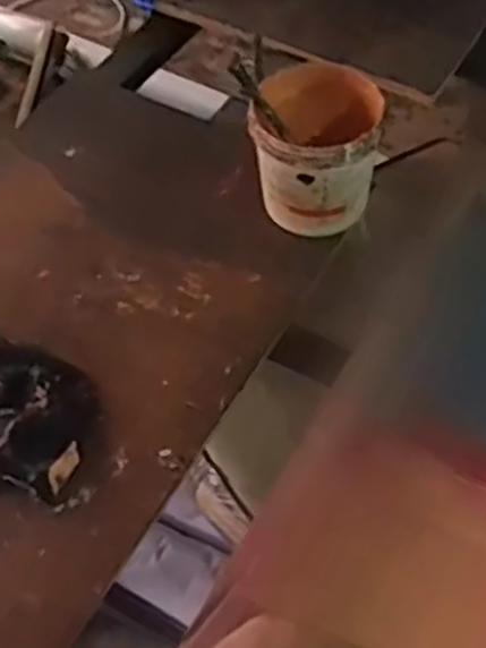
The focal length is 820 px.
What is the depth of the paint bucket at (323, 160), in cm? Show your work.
Endpoints: (315, 61), (315, 237)
True size ~ 17.6 cm
Size in the image = 237 - 61 = 176 px
Depth = focal length * true size / size in the image = 820 * 17.6 / 176 = 82.0 cm
